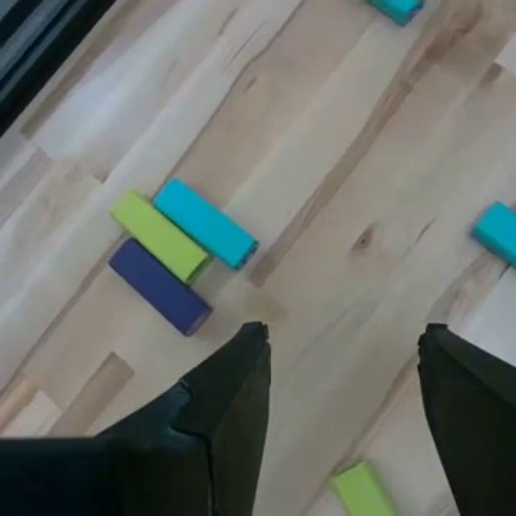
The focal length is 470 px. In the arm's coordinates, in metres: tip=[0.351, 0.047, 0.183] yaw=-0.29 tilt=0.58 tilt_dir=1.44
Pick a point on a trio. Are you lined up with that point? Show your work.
Trio: at (178, 258)
Where the gripper would land: (352, 357)
Error right in the image ≈ -0.114 m
Error up in the image ≈ 0.065 m
Image right, in the arm's axes = (cos(yaw), sin(yaw)) = (cos(-0.29), sin(-0.29)) = (0.958, -0.286)
Image up, in the arm's axes = (-sin(yaw), cos(yaw)) = (0.286, 0.958)
Move = error right × image right + error up × image up = -0.114 × (0.958, -0.286) + 0.065 × (0.286, 0.958) = (-0.091, 0.095) m
Target = tip + move = (0.351, 0.047) + (-0.091, 0.095) = (0.260, 0.142) m
Length of the move = √((-0.091)² + 0.095²) = 0.132 m
Lined up (within 0.02 m)? 0.132 ≥ 0.02, so no
